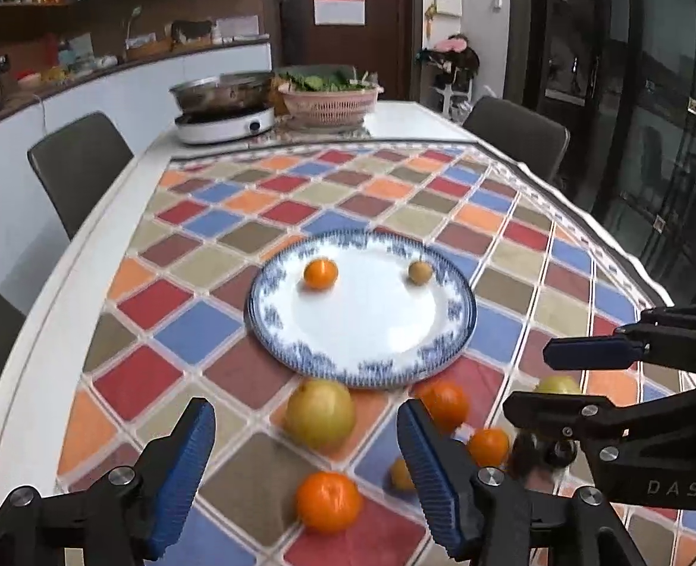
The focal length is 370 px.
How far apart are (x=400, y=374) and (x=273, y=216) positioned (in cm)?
30.6

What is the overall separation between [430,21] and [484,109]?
5.079 feet

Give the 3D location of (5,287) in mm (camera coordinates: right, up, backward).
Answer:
(-969, 12, -702)

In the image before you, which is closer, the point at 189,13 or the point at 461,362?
the point at 461,362

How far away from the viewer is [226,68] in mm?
1608

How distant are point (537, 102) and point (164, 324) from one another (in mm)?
2134

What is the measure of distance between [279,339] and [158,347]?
4.59 inches

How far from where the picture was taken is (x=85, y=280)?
37.6 cm

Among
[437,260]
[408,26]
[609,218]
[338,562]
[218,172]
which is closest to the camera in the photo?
[338,562]

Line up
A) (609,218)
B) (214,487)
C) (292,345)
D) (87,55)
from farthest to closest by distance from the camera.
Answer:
1. (87,55)
2. (609,218)
3. (292,345)
4. (214,487)

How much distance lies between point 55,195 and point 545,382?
0.906m

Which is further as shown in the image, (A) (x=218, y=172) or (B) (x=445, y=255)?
(A) (x=218, y=172)

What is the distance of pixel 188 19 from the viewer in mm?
1560

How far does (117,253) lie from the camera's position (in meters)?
0.420

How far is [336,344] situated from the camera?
308mm

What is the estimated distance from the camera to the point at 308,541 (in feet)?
0.602

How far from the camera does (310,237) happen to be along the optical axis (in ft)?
1.383

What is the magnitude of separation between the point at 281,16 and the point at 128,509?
2.501 m

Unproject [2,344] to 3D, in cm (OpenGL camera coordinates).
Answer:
(-70.4, -11.0, -49.3)

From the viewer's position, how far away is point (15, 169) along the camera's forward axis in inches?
29.35

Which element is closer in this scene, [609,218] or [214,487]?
[214,487]

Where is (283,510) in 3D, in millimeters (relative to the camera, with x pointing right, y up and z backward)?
(-38, -145, -199)

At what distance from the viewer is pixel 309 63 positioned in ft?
6.828
